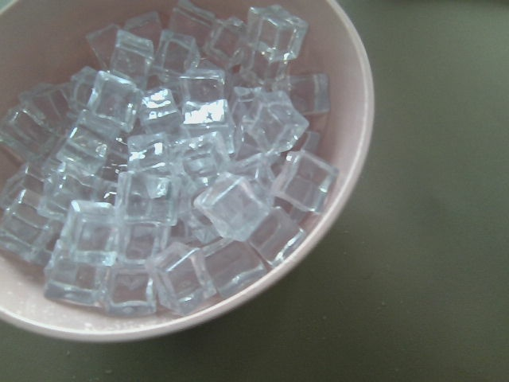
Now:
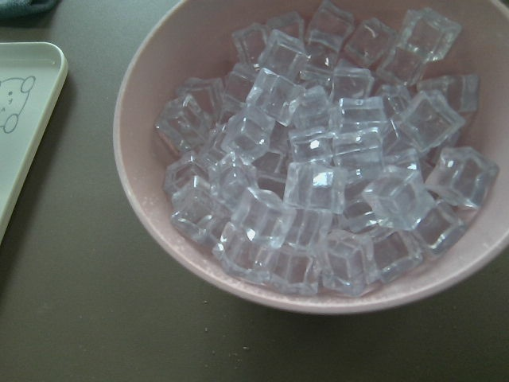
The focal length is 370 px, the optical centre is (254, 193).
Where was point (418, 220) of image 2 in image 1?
[253, 230]
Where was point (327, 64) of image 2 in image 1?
[184, 65]
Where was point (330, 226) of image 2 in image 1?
[167, 239]
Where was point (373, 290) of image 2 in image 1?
[210, 305]
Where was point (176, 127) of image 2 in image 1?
[16, 137]
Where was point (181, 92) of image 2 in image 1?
[23, 99]
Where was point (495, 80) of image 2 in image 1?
[340, 79]
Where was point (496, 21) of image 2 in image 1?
[332, 17]
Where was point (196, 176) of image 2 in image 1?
[25, 190]
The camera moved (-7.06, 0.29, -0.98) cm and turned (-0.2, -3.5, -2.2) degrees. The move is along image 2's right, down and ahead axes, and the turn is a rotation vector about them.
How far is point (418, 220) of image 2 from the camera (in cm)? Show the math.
Same point in image 1: (253, 230)
Lens distortion: small
Corrected for the turn = (253, 230) rotated by (0.2, 3.5, 2.2) degrees = (274, 229)
Parallax in x = 274 − 418 = -144 px
Pixels from centre = 274 − 254 = 20 px
Depth = (focal length × move right − pixels from centre × move ahead) / parallax = (370 × (-7.06) − 20 × (-0.98)) / (-144) = (-2612.2 − (-19.6)) / (-144) = -2592.6 / (-144) = 18.0 cm
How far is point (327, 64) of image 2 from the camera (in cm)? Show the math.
Same point in image 1: (184, 65)
Lens distortion: small
Corrected for the turn = (184, 65) rotated by (0.2, 3.5, 2.2) degrees = (212, 63)
Parallax in x = 212 − 327 = -115 px
Pixels from centre = 212 − 254 = -42 px
Depth = (focal length × move right − pixels from centre × move ahead) / parallax = (370 × (-7.06) − (-42) × (-0.98)) / (-115) = (-2612.2 − 41.16) / (-115) = -2653.36 / (-115) = 23.1 cm
